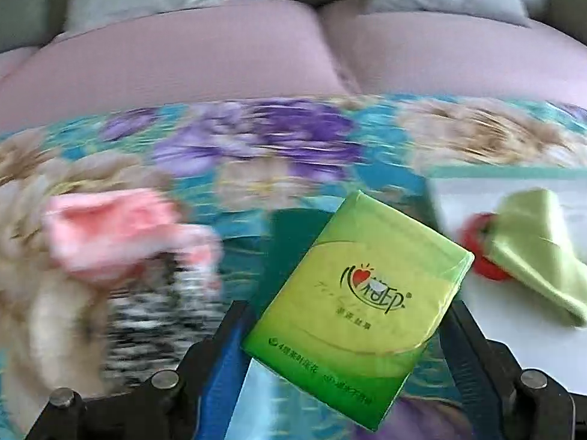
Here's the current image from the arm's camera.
<question>From the camera's view, compared with the black-and-white cloth at (154, 316), is the green tissue pack at (359, 305) right or left?</question>
<answer>right</answer>
<question>In the frame, is the pink fluffy cloth at (118, 233) to the right or to the left of the green tissue pack at (359, 305)?</question>
<answer>left</answer>
<question>Is the width of the green tissue pack at (359, 305) small enough for fingers that open to 2 centimeters? Reply YES or NO.</question>
<answer>NO</answer>
<question>To get the black-and-white cloth at (154, 316) over to the green tissue pack at (359, 305), would it have to move closer to the camera or farther from the camera?</question>
<answer>closer</answer>
<question>If the pink fluffy cloth at (118, 233) is the reference, is the green tissue pack at (359, 305) farther from the camera or closer?</question>
<answer>closer</answer>
